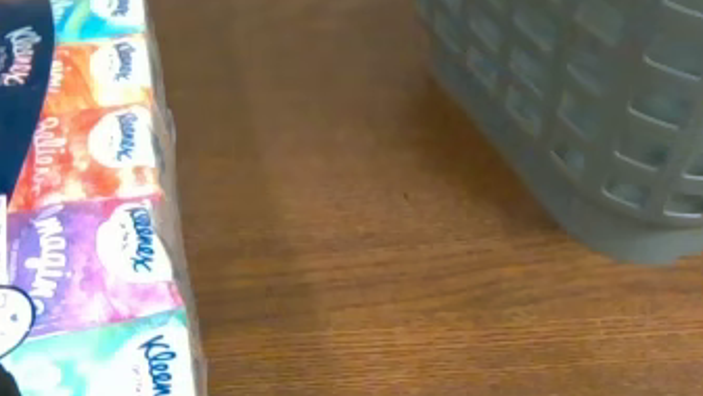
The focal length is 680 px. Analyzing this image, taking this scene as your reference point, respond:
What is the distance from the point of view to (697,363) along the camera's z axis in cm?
26.7

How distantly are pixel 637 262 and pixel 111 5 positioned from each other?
280 millimetres

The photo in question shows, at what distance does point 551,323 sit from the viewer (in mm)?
280

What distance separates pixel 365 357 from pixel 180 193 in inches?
4.83

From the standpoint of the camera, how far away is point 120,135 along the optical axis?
270mm

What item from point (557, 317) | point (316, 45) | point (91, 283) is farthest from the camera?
point (316, 45)

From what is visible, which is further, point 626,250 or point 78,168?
point 626,250

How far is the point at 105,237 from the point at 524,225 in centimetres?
18.4

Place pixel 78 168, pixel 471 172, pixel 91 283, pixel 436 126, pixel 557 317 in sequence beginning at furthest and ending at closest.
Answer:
pixel 436 126 > pixel 471 172 > pixel 557 317 > pixel 78 168 > pixel 91 283

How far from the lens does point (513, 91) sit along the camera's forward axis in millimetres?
304

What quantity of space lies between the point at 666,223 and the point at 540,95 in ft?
0.240

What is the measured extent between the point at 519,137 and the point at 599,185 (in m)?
0.056

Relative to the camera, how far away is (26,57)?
30.8 centimetres

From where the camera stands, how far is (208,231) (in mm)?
312

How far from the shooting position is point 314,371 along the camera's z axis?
264 mm

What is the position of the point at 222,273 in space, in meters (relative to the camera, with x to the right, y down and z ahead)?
(-0.054, 0.032, 0.296)

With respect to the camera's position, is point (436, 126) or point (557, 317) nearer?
point (557, 317)

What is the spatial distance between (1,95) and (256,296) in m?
0.135

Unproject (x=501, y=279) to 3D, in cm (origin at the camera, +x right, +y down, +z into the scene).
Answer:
(6.6, 3.6, 29.6)

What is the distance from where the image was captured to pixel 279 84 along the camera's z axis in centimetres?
39.1

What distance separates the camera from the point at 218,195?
0.328 metres

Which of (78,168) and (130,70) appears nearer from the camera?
(78,168)

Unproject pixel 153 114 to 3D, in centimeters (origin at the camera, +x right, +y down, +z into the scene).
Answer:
(-8.1, -3.5, 28.5)
